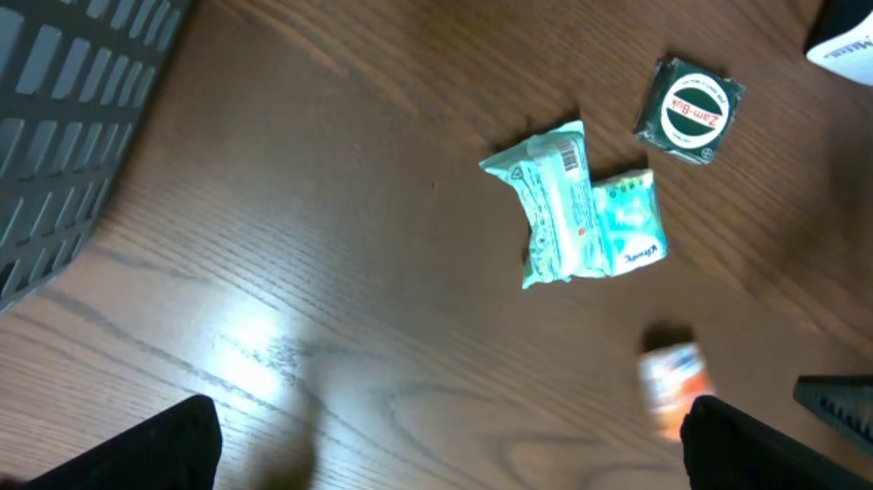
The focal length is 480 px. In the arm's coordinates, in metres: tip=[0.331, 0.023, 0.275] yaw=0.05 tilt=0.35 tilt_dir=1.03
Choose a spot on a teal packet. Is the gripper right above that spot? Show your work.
Teal packet: pixel (540, 166)
Spot straight below the gripper: (373, 238)
Error right in the picture ≈ 0.118 m
Error up in the picture ≈ 0.055 m
Picture right, in the arm's axes = (cos(yaw), sin(yaw)) = (cos(0.05), sin(0.05)) = (0.999, 0.050)
Picture up, in the arm's axes = (-sin(yaw), cos(yaw)) = (-0.050, 0.999)
Move = error right × picture right + error up × picture up = 0.118 × (0.999, 0.050) + 0.055 × (-0.050, 0.999) = (0.115, 0.061) m
Goal = tip + move = (0.331, 0.023) + (0.115, 0.061) = (0.446, 0.084) m
Distance to move = √(0.115² + 0.061²) = 0.130 m
Lined up (within 0.02 m)? 0.130 ≥ 0.02, so no
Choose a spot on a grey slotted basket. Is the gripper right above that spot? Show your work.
Grey slotted basket: pixel (70, 45)
Spot straight below the gripper: (373, 238)
Error right in the picture ≈ -0.131 m
Error up in the picture ≈ 0.101 m
Picture right, in the arm's axes = (cos(yaw), sin(yaw)) = (cos(0.05), sin(0.05)) = (0.999, 0.050)
Picture up, in the arm's axes = (-sin(yaw), cos(yaw)) = (-0.050, 0.999)
Move = error right × picture right + error up × picture up = -0.131 × (0.999, 0.050) + 0.101 × (-0.050, 0.999) = (-0.136, 0.094) m
Goal = tip + move = (0.331, 0.023) + (-0.136, 0.094) = (0.195, 0.117) m
Distance to move = √((-0.136)² + 0.094²) = 0.165 m
Lined up (within 0.02 m)? 0.165 ≥ 0.02, so no
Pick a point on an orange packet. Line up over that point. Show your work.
Orange packet: pixel (672, 367)
Spot straight below the gripper: (373, 238)
Error right in the picture ≈ 0.257 m
Error up in the picture ≈ -0.115 m
Picture right, in the arm's axes = (cos(yaw), sin(yaw)) = (cos(0.05), sin(0.05)) = (0.999, 0.050)
Picture up, in the arm's axes = (-sin(yaw), cos(yaw)) = (-0.050, 0.999)
Move = error right × picture right + error up × picture up = 0.257 × (0.999, 0.050) + (-0.115) × (-0.050, 0.999) = (0.262, -0.102) m
Goal = tip + move = (0.331, 0.023) + (0.262, -0.102) = (0.593, -0.079) m
Distance to move = √(0.262² + (-0.102)²) = 0.281 m
Lined up before moving (within 0.02 m)? 0.281 ≥ 0.02, so no
